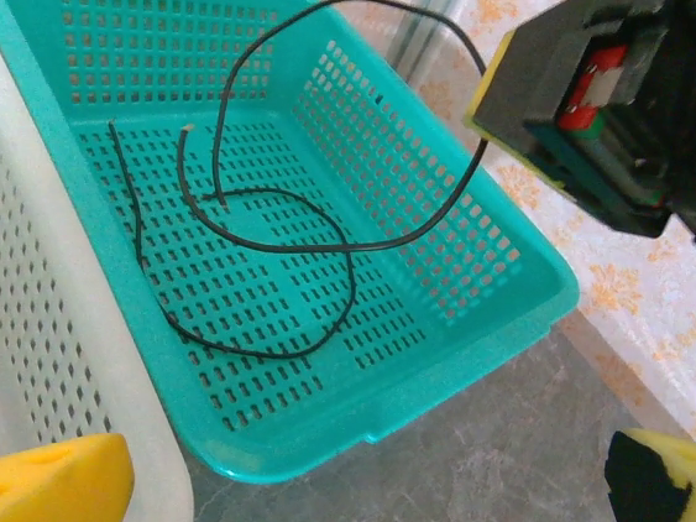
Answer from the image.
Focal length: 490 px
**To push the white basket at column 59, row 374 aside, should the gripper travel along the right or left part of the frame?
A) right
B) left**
B) left

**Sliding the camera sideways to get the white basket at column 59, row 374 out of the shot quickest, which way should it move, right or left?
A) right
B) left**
A) right

